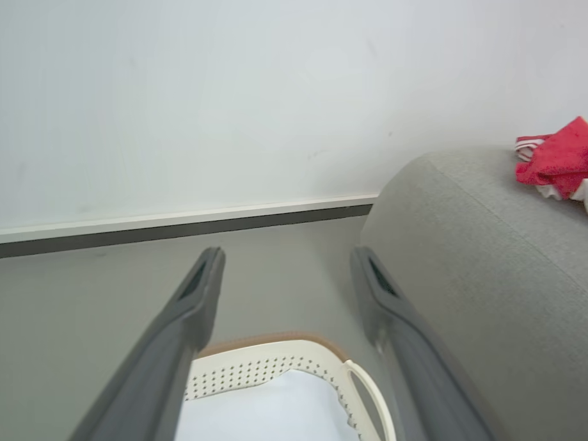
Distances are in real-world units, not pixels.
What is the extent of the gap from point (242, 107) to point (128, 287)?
421mm

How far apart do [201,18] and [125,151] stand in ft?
0.866

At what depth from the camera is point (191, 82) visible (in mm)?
535

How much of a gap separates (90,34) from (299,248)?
580 millimetres

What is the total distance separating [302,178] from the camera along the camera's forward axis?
770 mm

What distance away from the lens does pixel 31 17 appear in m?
0.399

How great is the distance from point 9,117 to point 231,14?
0.385m

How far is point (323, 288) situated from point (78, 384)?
48.4 centimetres

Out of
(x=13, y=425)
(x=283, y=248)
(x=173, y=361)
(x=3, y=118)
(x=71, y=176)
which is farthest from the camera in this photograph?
(x=283, y=248)

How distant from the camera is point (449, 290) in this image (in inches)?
18.21

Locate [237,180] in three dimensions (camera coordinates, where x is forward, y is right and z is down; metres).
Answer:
(0.700, -0.126, -0.091)

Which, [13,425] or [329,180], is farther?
[329,180]

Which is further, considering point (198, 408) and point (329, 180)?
point (329, 180)

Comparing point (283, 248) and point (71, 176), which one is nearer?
point (71, 176)

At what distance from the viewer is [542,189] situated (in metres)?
0.440

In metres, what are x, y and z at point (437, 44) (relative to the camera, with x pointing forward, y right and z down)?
(0.674, 0.306, -0.375)

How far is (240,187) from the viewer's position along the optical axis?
718 mm

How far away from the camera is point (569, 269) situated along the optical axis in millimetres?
362

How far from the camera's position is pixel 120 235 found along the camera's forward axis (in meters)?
0.671

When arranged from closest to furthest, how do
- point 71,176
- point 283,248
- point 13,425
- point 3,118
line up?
1. point 13,425
2. point 3,118
3. point 71,176
4. point 283,248

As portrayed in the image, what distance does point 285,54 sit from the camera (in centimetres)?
56.7

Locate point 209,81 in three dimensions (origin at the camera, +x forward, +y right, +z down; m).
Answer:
(0.546, -0.148, -0.244)

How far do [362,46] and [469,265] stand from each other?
17.74 inches
